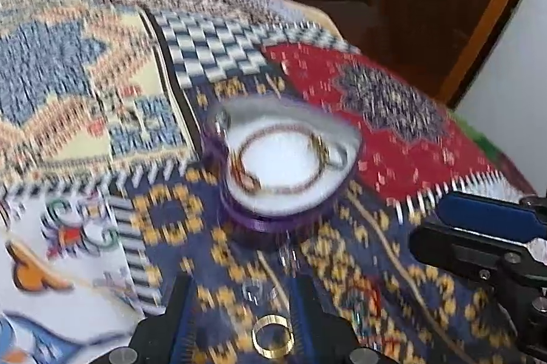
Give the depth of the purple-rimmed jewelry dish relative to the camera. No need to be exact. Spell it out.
two hundred thirty-two millimetres
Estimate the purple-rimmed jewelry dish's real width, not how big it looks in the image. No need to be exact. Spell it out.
eighty-five millimetres
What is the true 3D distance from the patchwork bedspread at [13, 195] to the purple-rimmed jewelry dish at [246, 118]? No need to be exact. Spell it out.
one hundred fifty millimetres
